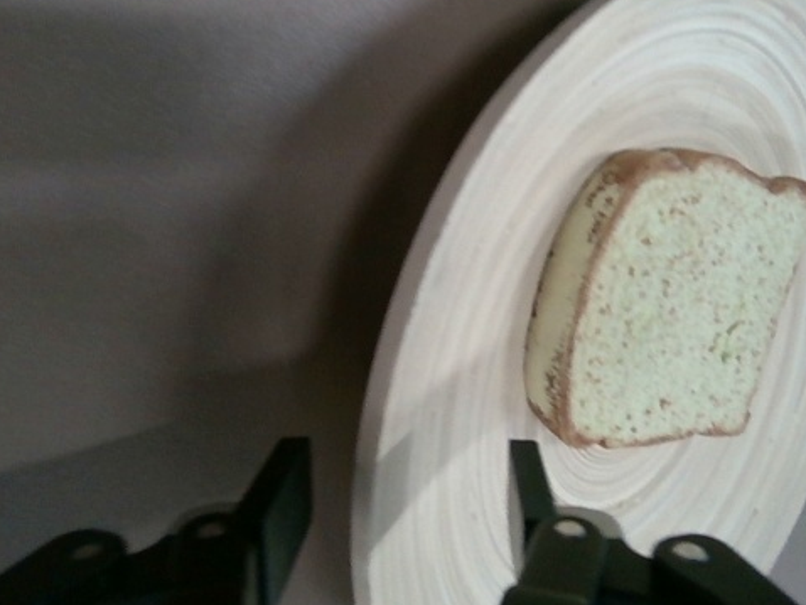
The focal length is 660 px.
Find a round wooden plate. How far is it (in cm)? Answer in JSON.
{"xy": [722, 54], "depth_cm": 22.8}
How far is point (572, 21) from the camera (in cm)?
17.4
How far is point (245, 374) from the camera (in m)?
0.172
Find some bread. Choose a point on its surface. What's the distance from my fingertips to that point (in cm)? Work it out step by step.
Where the fingertips would meet: pixel (407, 498), depth ≈ 16.4 cm
Bread: pixel (677, 248), depth ≈ 22.8 cm
Forward = object depth - fingertip depth = 22.8 - 16.4 = 6.4 cm
Right of the fingertips ≈ 9.0 cm
Down from the fingertips ≈ -6.3 cm
Straight-line distance = √(forward² + right² + down²) = √(6.4² + 9.0² + (-6.3)²) = 12.7 cm
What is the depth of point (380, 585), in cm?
16.8
